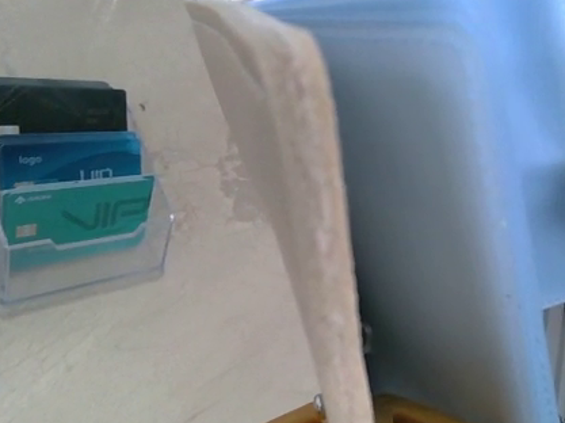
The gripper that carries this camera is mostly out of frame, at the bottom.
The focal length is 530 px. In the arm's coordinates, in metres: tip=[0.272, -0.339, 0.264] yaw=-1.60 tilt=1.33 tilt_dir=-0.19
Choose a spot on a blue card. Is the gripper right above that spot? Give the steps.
Blue card: at (26, 160)
Spot straight below the gripper: (355, 418)
Gap right in the image ≈ -0.111 m
Gap up in the image ≈ 0.204 m
Image right, in the arm's axes = (cos(yaw), sin(yaw)) = (cos(-1.60), sin(-1.60)) = (-0.029, -1.000)
Image up, in the arm's axes = (-sin(yaw), cos(yaw)) = (1.000, -0.029)
Move = gap right · image right + gap up · image up = -0.111 · (-0.029, -1.000) + 0.204 · (1.000, -0.029) = (0.207, 0.105) m
Target = tip + move = (0.272, -0.339) + (0.207, 0.105) = (0.479, -0.234) m
Length of the move = √(0.207² + 0.105²) = 0.232 m
Lined up (within 0.02 m)? 0.232 ≥ 0.02, so no
